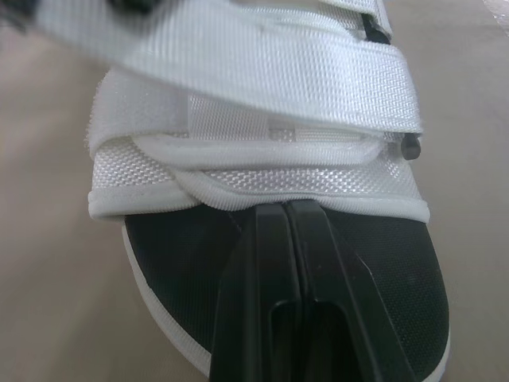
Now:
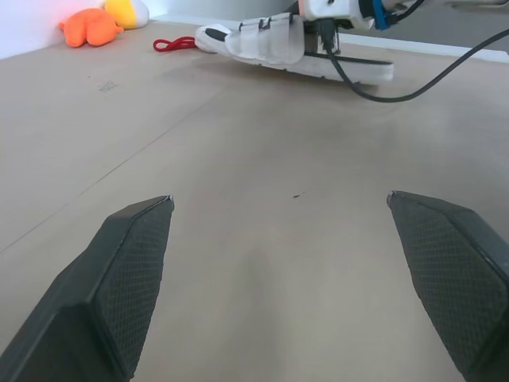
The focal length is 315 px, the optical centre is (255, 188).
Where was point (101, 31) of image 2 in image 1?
out of view
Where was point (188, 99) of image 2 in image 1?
out of view
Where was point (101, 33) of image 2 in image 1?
out of view
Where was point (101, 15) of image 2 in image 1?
out of view
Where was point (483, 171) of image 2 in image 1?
[408, 22]
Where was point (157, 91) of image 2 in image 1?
out of view
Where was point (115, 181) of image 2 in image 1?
out of view
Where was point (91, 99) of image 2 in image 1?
out of view
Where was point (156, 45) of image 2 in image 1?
out of view
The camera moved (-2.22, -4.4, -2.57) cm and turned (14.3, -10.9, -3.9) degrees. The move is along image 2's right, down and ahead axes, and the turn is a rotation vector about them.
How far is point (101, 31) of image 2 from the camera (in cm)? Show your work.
In image 1: out of view, so can't triangulate
Depth by eye: about 57.6 cm
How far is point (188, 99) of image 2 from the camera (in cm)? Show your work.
In image 1: out of view, so can't triangulate
Depth by eye: about 38.0 cm
